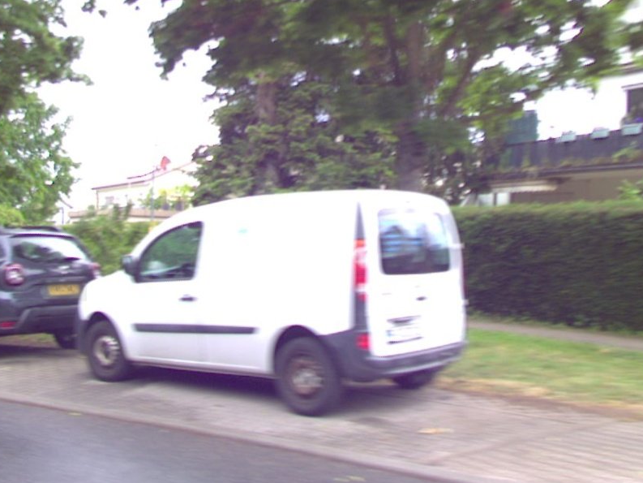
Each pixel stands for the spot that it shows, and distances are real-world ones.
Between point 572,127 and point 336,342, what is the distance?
18.5 meters

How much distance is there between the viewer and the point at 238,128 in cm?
2574

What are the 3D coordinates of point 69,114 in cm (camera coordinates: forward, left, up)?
(7632, 2405, 1171)

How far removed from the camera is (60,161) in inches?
2967

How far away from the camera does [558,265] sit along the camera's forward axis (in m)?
13.5

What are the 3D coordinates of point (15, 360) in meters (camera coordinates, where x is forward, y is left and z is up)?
(9.44, 3.64, -1.37)

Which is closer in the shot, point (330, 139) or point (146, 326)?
point (146, 326)

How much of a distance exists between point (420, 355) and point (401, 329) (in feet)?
0.92

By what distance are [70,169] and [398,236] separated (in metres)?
75.9

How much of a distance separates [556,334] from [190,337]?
6.24 m

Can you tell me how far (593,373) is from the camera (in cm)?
791

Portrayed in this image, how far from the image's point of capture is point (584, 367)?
859 centimetres

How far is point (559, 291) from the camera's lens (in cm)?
1354

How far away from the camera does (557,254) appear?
44.0 ft

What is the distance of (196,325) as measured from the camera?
720cm

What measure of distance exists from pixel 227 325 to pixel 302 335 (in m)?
0.84

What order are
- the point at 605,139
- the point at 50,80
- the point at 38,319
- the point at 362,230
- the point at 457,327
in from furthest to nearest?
the point at 605,139 → the point at 50,80 → the point at 38,319 → the point at 457,327 → the point at 362,230

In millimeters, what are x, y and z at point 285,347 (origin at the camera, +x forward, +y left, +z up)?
(6896, 310, -883)

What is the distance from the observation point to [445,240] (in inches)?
283

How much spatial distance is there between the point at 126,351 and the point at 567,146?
18.1m

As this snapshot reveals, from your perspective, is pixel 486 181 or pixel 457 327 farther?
pixel 486 181

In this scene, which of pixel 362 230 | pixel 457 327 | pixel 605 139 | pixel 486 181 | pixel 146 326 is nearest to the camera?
pixel 362 230

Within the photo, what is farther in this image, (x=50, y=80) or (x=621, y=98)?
(x=621, y=98)
